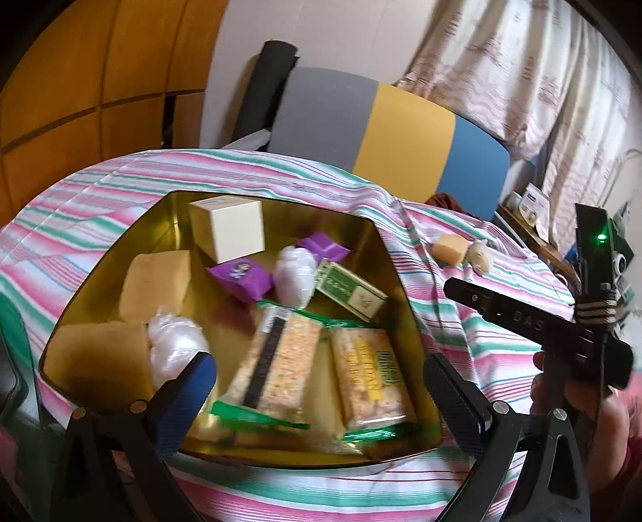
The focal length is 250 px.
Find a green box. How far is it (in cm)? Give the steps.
Position in the image: (350, 290)
Opposite edges: (317, 269), (378, 310)
Size in pixels = sqrt((378 - 317)^2 + (310 - 269)^2) = 73 px
True size: about 7.1 cm
Depth = focal length * true size / size in pixels = 250 * 7.1 / 73 = 24.3 cm
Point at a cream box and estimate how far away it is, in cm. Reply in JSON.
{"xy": [228, 229], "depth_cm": 21.1}
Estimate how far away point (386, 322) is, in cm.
23.1
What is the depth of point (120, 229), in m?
0.254
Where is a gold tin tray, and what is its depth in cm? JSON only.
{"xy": [177, 225], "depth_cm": 29.3}
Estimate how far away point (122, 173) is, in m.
0.380
